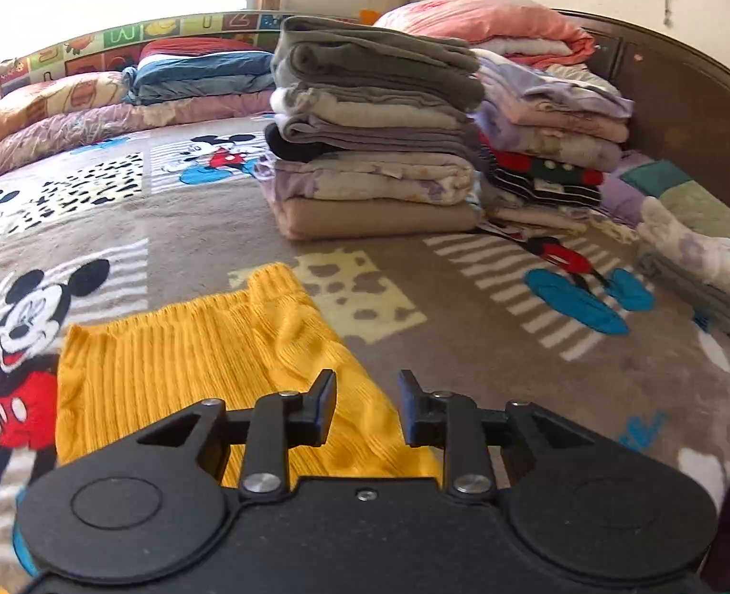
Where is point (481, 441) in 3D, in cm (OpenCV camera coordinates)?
(2.7, 3.3, 7.3)

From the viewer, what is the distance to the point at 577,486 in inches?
2.00

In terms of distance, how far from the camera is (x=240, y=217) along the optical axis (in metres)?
0.284

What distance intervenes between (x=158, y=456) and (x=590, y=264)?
32.8cm

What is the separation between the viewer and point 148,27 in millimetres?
724

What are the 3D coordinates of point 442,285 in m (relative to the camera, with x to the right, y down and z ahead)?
(0.052, -0.008, 0.237)

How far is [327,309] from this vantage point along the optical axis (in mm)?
216

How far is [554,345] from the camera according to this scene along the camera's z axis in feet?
0.661

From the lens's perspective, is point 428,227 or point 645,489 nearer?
point 645,489

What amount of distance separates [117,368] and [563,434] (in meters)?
0.197

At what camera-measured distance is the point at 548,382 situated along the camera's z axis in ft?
0.596

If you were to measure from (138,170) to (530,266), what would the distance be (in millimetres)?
447

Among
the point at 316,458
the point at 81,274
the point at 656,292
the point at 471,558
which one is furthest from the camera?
the point at 656,292

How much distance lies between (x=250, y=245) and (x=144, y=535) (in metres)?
0.237

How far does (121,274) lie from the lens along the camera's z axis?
8.75 inches

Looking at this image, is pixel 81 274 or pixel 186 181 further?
pixel 186 181

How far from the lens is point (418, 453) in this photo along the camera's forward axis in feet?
0.436
